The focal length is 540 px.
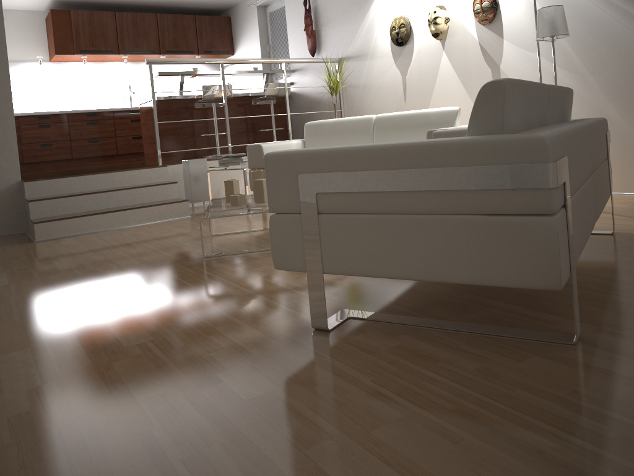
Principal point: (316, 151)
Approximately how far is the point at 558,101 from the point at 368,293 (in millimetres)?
1165

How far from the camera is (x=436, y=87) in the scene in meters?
5.26

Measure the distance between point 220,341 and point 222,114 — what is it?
5552 millimetres

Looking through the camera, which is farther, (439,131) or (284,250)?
(439,131)

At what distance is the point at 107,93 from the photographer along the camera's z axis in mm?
8521

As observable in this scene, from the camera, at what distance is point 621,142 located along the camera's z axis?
3.82m

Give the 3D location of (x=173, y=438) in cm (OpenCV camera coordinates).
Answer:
(-31, 62, 117)

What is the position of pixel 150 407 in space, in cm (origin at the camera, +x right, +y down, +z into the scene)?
(-40, 62, 132)

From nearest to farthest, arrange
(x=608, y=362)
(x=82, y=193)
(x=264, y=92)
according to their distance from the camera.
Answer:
(x=608, y=362) → (x=82, y=193) → (x=264, y=92)

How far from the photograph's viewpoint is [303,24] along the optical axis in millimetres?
7150

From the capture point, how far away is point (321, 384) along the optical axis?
4.46 feet

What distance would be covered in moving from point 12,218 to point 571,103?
14.5ft

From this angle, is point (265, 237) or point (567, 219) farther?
point (265, 237)

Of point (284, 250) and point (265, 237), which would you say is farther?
point (265, 237)

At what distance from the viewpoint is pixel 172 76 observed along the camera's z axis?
6716 mm

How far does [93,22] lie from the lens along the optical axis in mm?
7839

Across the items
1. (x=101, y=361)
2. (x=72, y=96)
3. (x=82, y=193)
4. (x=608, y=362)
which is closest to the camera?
(x=608, y=362)

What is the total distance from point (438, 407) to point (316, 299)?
0.59 m

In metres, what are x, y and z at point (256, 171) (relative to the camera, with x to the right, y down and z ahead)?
(-0.36, 0.12, 3.24)

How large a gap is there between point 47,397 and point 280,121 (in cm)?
620

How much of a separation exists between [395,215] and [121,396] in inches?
34.2

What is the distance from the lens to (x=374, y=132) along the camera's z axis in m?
4.62

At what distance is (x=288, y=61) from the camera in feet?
20.2
